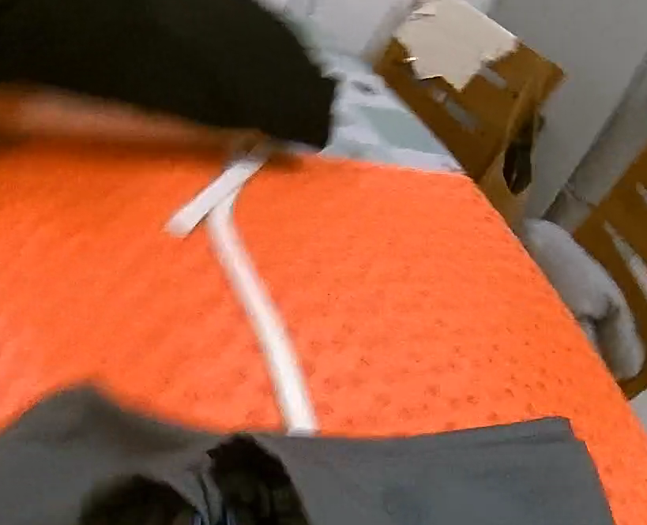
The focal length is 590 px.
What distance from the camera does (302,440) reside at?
0.975 ft

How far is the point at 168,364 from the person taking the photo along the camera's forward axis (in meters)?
0.313

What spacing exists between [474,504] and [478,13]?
3.862ft

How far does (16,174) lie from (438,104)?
3.520 feet

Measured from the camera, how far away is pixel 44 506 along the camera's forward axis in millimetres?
202

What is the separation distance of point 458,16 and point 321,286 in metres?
1.051

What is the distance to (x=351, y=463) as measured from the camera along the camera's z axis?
289 mm

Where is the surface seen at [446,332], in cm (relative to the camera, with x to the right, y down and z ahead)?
(9.5, 5.1, 44.8)

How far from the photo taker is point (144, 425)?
0.241 metres

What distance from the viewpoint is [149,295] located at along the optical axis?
0.347 metres

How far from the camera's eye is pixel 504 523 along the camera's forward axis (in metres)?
0.299

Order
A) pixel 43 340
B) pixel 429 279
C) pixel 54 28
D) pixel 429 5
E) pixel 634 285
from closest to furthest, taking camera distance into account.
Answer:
pixel 43 340 → pixel 54 28 → pixel 429 279 → pixel 634 285 → pixel 429 5

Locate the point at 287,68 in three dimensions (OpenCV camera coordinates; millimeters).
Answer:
(-25, -166, 486)

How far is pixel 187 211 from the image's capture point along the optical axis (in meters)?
0.417

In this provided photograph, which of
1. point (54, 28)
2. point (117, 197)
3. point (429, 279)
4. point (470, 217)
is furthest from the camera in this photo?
point (470, 217)

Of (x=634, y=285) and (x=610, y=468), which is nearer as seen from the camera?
(x=610, y=468)

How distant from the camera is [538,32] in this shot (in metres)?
1.362

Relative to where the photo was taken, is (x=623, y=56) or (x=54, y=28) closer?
(x=54, y=28)

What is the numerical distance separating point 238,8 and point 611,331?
76.7 centimetres

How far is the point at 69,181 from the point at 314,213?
0.197 metres

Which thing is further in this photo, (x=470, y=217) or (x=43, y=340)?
(x=470, y=217)

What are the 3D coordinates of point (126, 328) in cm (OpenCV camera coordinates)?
(-11.1, 3.6, 32.0)

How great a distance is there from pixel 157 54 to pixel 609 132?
115.9 centimetres
